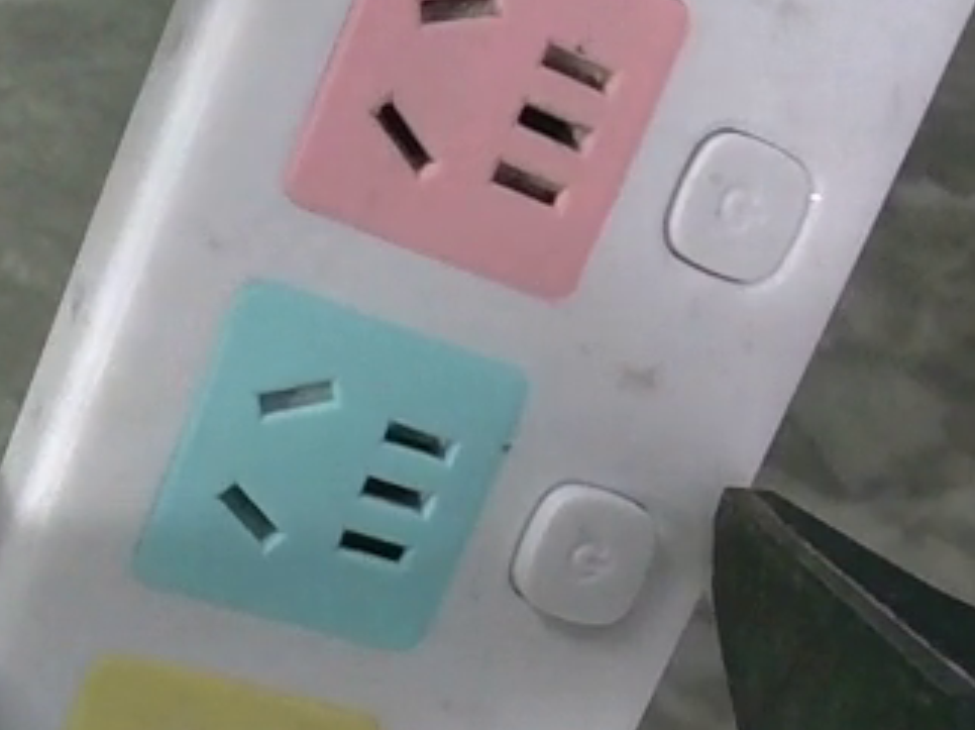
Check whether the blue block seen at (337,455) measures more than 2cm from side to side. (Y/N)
Y
